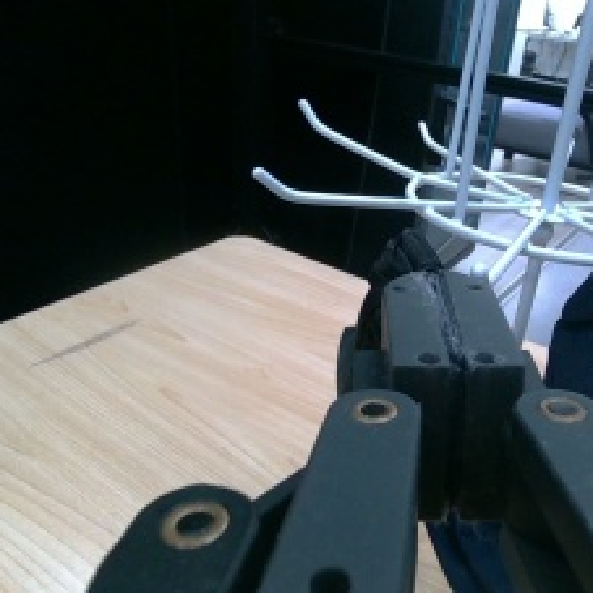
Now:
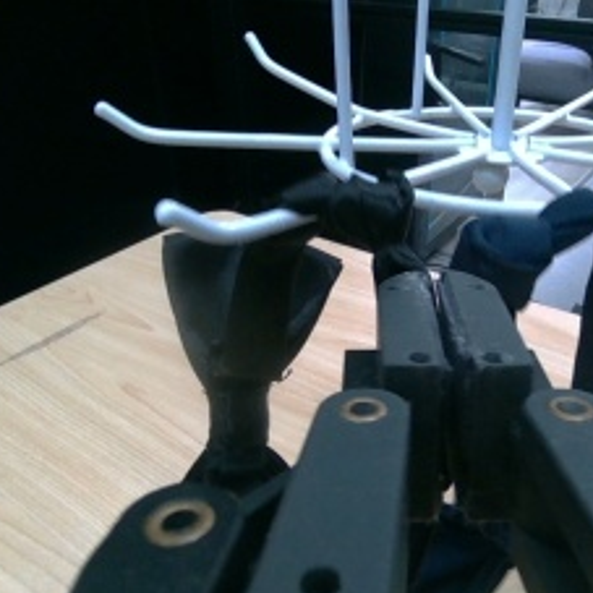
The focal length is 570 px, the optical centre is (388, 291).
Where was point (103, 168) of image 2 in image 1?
[116, 185]
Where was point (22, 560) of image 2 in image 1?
[78, 535]
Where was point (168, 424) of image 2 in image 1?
[204, 426]
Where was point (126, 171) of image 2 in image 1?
[138, 189]
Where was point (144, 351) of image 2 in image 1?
[179, 359]
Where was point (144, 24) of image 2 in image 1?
[171, 54]
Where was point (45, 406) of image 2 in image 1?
[90, 401]
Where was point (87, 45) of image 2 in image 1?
[116, 69]
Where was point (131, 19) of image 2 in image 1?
[160, 48]
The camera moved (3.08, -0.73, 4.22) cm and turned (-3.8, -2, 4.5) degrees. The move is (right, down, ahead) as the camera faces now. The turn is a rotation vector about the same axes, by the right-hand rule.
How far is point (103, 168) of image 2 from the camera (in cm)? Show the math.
Match in image 1: (116, 185)
Lens distortion: small
With the camera's turn undone = (116, 185) rotated by (3.8, 2, -4.5) degrees = (128, 168)
Disparity in x = 128 - 103 = 25 px
Pixels from centre = 128 - 388 = -260 px
Depth = (focal length * move right - pixels from centre * move ahead) / disparity = (570 * 3.08 - (-260) * 4.22) / 25 = (1755.6 - (-1097.2)) / 25 = 2852.8 / 25 = 114.1 cm
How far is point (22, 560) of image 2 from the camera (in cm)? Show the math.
Match in image 1: (78, 535)
Lens distortion: small
With the camera's turn undone = (78, 535) rotated by (3.8, 2, -4.5) degrees = (129, 509)
Disparity in x = 129 - 22 = 107 px
Pixels from centre = 129 - 388 = -259 px
Depth = (focal length * move right - pixels from centre * move ahead) / disparity = (570 * 3.08 - (-259) * 4.22) / 107 = (1755.6 - (-1092.98)) / 107 = 2848.58 / 107 = 26.6 cm
